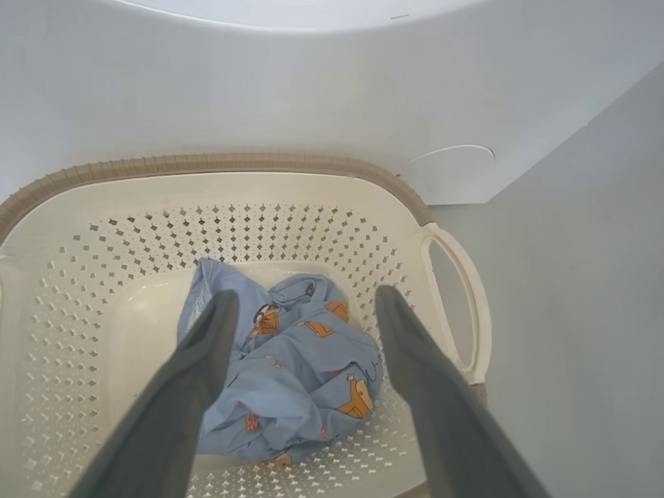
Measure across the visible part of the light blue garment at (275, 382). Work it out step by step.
Actual span: about 15.4 cm
Endpoints: (264, 459), (291, 277)
Span in pixels = sqrt((291 - 264)^2 + (459 - 277)^2) = 184 px
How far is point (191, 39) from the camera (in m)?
0.16
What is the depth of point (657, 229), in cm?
47.7
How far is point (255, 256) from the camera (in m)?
0.34
